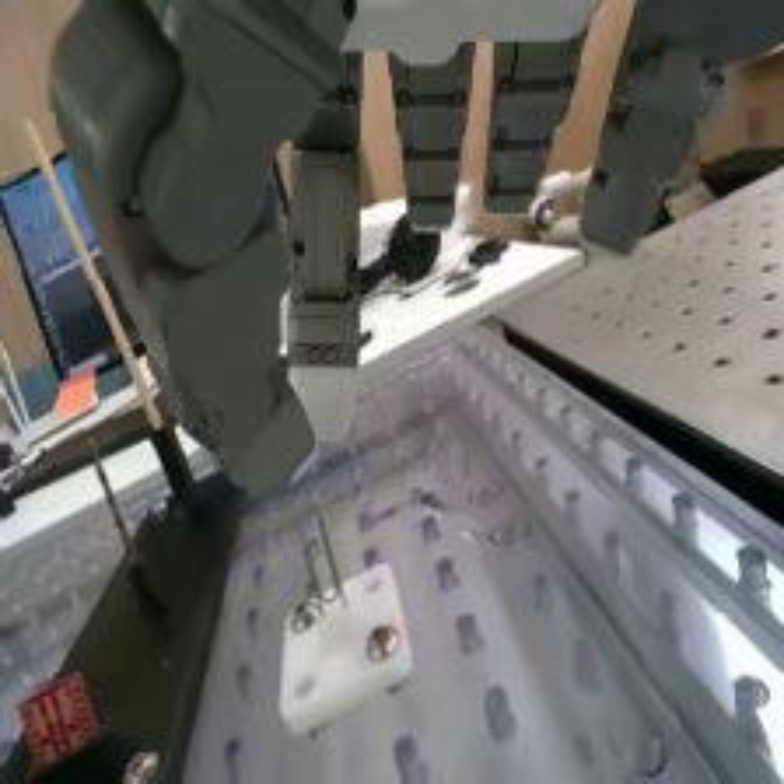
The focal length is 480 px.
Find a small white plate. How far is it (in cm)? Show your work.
Location: (344, 673)
Edge pixels: (281, 679), (403, 618)
Size in pixels = √((403 − 281)² + (679 − 618)²) = 136 px
Actual size ≈ 3.9 cm
Distance = focal length × actual size / size in pixels = 480 × 3.9 / 136 = 13.8 cm
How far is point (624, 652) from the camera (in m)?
0.119
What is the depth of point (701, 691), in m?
0.106
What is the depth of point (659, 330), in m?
0.249
